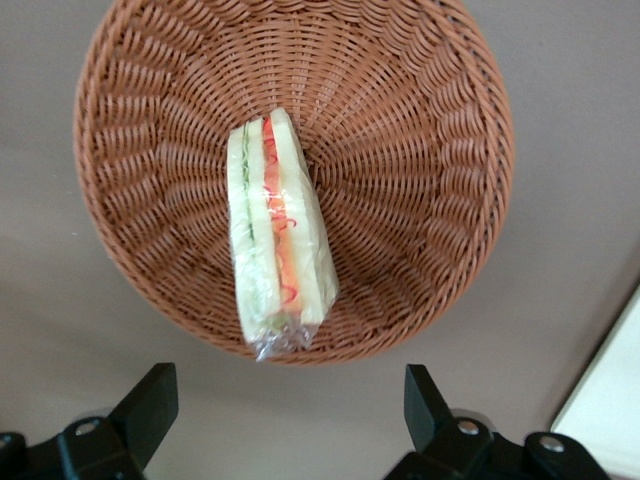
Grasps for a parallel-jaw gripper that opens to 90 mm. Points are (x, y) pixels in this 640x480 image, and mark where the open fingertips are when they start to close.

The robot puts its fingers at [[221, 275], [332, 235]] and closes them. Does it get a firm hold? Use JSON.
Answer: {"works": true}

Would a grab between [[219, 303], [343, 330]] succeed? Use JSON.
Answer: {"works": true}

